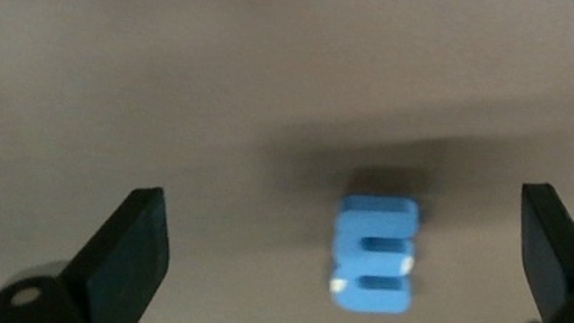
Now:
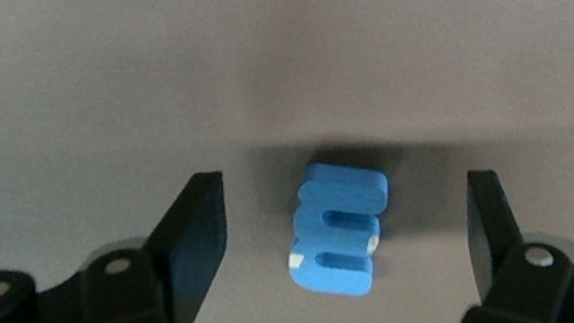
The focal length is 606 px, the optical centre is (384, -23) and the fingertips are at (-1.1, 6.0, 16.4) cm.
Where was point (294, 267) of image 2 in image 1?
[335, 291]
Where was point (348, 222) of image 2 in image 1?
[383, 246]
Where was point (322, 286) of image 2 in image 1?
[362, 306]
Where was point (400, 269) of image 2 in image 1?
[435, 284]
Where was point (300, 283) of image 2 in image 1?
[341, 305]
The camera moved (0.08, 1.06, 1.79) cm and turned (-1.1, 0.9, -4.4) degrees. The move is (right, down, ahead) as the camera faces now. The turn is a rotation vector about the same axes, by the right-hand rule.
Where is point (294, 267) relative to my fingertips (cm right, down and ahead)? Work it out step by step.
Same point in image 1: (335, 291)
Lens distortion: small, but there's too little parallax to triangulate reliably
Depth ≈ 15.7 cm
Right of the camera = (x − centre x) × depth / focal length = (294 − 384) × 15.7 / 606 = -2.3 cm
Down from the camera = (y − centre y) × depth / focal length = (267 − (-23)) × 15.7 / 606 = 7.5 cm
Offset = (right, down, depth) − fingertips = (-2.3, 7.5, 15.7) − (-1.1, 6.0, 16.4) = (-1.2, 1.5, -0.7) cm
If I closed now, would that point be between the fingertips? maybe
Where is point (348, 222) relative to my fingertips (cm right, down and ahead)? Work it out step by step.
Same point in image 1: (383, 246)
Lens distortion: small
Without the rotation = (383, 246) rotated by (1.1, -0.9, 4.4) degrees = (354, 231)
Disparity in y = 231 − 222 = 9 px, too small to triangulate
Depth ≈ 15.9 cm
Right of the camera = (x − centre x) × depth / focal length = (348 − 384) × 15.9 / 606 = -0.9 cm
Down from the camera = (y − centre y) × depth / focal length = (222 − (-23)) × 15.9 / 606 = 6.4 cm
Offset = (right, down, depth) − fingertips = (-0.9, 6.4, 15.9) − (-1.1, 6.0, 16.4) = (0.2, 0.4, -0.5) cm
If I closed now, would that point be between the fingertips? yes
